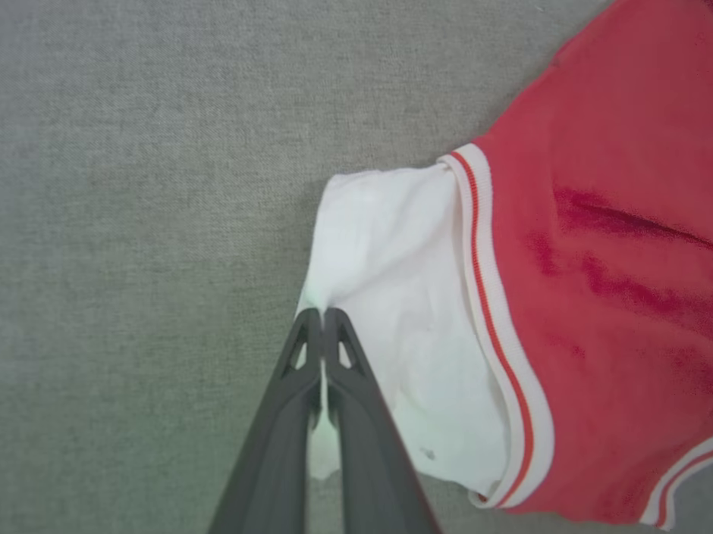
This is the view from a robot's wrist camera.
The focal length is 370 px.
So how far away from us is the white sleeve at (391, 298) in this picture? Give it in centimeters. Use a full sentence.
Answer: The distance from the camera to the white sleeve at (391, 298) is 14.9 centimeters.
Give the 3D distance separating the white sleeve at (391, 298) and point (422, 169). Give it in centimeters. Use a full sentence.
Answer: In the real scene, the white sleeve at (391, 298) and point (422, 169) are separated by 6.2 centimeters, point to point.
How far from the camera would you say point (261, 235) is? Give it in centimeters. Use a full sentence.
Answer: From the viewpoint of this photo, point (261, 235) is 15.7 centimeters away.
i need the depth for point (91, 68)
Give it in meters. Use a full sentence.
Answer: In this image, the depth of point (91, 68) is roughly 0.148 meters.
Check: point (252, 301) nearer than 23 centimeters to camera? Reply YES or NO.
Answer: YES.
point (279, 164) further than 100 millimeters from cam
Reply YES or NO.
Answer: YES.
